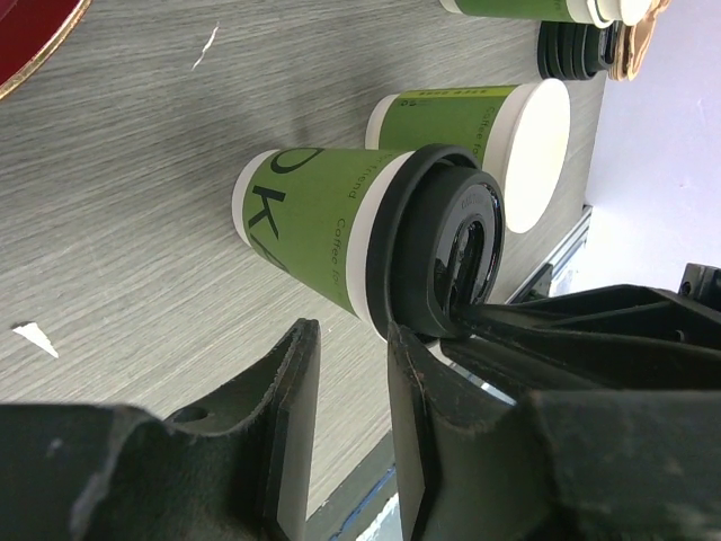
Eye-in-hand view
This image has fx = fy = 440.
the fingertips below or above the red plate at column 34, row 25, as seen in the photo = below
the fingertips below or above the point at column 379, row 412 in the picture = above
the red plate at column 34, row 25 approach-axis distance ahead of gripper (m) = 0.07
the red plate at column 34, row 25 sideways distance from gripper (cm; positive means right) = -10
